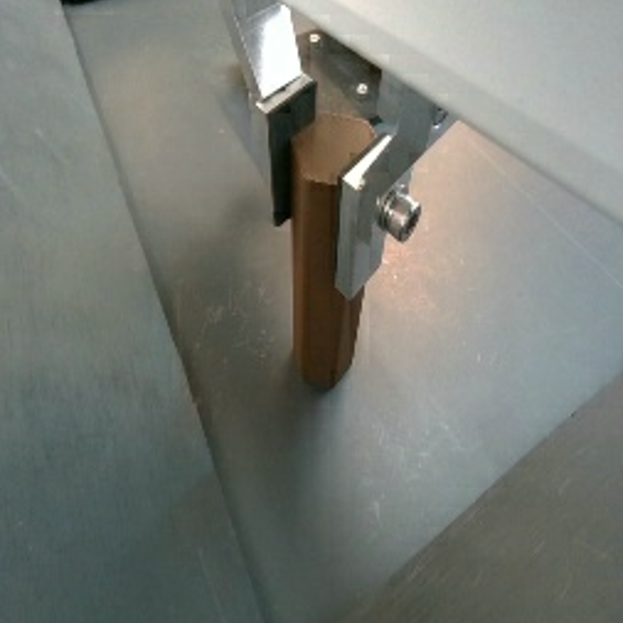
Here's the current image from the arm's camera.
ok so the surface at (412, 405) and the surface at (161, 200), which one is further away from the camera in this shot surface at (161, 200)
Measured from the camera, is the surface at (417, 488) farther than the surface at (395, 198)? Yes
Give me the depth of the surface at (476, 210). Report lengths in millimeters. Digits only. 265
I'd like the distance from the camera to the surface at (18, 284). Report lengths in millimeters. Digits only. 154
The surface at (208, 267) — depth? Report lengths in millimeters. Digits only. 237
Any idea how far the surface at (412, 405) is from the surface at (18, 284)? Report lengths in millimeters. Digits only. 183
